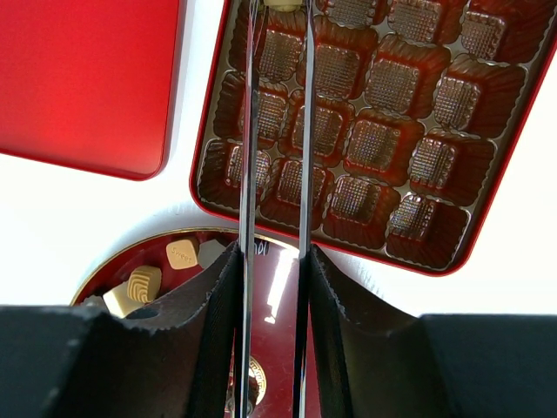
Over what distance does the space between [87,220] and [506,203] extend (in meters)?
0.340

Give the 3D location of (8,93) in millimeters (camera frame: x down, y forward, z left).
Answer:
(-95, 278, 224)

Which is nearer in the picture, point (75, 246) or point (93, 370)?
point (93, 370)

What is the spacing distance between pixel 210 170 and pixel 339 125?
0.325 ft

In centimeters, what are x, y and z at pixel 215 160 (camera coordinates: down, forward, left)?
(-3.3, 23.9, 4.5)

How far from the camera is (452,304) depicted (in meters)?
0.272

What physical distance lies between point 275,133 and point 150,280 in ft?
0.501

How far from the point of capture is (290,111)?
0.251 meters

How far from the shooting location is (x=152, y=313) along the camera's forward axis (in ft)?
0.237

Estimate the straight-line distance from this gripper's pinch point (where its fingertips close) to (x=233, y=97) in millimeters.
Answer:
124

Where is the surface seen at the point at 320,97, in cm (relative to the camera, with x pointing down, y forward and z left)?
(-8.0, 24.5, -2.9)

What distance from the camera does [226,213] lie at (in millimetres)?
221

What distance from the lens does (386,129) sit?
24.5 centimetres

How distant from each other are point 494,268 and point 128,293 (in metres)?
0.291

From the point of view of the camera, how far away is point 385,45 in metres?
0.214

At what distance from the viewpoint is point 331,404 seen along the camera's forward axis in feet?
0.257

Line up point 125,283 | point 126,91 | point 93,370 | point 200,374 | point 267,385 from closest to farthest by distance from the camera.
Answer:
point 93,370 < point 200,374 < point 126,91 < point 125,283 < point 267,385

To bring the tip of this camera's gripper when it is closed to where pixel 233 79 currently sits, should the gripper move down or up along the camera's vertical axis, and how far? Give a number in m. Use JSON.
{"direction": "up", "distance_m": 0.100}

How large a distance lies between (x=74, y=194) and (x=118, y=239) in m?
0.054

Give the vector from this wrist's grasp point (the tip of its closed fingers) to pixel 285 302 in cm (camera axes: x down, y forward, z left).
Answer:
(6.1, 13.7, -0.7)

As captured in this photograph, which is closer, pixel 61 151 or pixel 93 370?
pixel 93 370

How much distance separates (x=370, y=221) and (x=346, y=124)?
2.94 inches

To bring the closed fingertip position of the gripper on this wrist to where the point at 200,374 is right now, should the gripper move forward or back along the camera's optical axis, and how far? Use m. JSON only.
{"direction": "back", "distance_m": 0.084}

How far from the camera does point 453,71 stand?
227 millimetres

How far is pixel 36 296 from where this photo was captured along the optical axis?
12.60 inches

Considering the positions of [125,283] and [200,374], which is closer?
[200,374]

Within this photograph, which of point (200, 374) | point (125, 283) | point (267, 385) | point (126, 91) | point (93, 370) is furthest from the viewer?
point (267, 385)
